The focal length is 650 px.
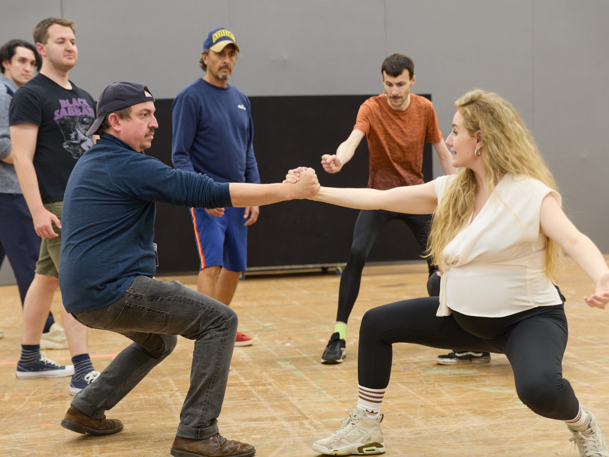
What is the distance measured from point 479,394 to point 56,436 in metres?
1.94

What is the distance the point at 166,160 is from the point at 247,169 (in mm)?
2594

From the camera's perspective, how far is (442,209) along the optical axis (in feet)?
8.23

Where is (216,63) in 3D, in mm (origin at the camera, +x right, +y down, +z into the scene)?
(-535, -1001, 3964)

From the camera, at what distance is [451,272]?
2.39 metres

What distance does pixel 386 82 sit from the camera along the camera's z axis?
158 inches

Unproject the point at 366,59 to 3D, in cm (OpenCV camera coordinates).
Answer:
(71, -193, 743)

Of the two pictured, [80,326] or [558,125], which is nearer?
[80,326]

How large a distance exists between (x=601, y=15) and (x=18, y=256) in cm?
705

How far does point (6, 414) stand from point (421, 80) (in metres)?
5.87

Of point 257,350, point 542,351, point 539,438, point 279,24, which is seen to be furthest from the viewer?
point 279,24

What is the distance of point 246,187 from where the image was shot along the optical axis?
2473 millimetres

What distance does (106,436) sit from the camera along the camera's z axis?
9.04 feet

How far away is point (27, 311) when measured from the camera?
3.57 metres

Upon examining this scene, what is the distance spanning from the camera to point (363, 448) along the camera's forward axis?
8.07ft

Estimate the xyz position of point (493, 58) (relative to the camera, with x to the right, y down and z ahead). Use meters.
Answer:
(2.24, -2.01, 7.71)

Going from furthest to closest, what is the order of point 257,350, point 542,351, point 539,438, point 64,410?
point 257,350, point 64,410, point 539,438, point 542,351

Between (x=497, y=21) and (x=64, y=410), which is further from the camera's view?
(x=497, y=21)

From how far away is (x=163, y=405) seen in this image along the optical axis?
10.2 feet

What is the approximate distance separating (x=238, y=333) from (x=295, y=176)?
1945 millimetres

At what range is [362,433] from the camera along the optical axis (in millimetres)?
2464

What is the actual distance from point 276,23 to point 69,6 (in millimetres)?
2202

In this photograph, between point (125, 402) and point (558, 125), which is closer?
point (125, 402)
